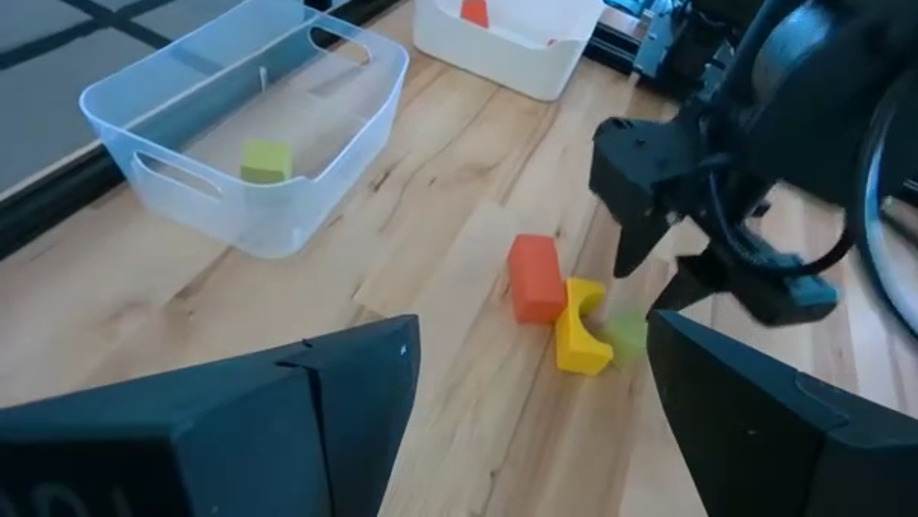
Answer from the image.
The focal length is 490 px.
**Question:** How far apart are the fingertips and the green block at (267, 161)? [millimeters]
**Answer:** Around 306 millimeters, I'd say.

